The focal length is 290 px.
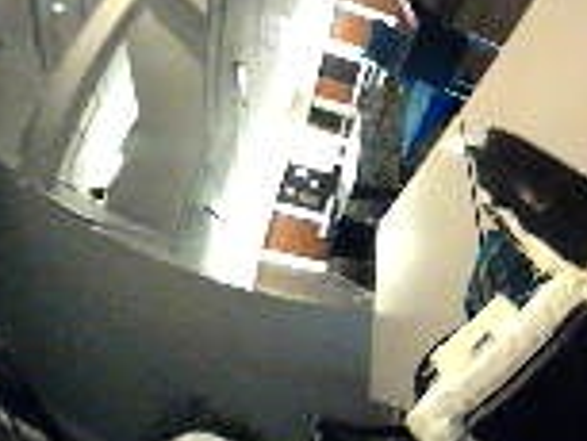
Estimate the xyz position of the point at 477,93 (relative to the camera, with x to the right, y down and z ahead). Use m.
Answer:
(0.527, -0.359, 0.674)

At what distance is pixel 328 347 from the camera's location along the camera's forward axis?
225.8 centimetres

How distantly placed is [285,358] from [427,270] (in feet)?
5.686

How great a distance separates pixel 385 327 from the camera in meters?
1.148

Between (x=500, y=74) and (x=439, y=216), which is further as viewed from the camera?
(x=439, y=216)

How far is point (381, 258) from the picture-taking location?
1401 mm

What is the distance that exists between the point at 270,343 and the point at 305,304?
15.49 inches

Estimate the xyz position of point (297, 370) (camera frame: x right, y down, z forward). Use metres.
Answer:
(-0.039, 1.130, 2.231)

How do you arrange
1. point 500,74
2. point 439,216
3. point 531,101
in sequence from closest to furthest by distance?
point 531,101 → point 500,74 → point 439,216

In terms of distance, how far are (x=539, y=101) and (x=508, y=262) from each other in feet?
1.130

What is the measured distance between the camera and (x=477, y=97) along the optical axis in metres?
0.672

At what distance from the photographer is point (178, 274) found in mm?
2383

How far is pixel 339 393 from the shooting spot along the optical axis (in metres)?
2.179

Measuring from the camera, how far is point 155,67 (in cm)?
375.3

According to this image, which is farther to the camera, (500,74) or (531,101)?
(500,74)

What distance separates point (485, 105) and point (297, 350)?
7.042 feet

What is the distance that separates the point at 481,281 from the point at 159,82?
15.201ft

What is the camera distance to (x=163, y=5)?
3.106 meters

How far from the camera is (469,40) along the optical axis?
141.5 cm

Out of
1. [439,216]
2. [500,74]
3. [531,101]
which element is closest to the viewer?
[531,101]

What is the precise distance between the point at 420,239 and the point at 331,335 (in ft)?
5.108

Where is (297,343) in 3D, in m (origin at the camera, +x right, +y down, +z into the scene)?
(-0.017, 0.927, 2.273)
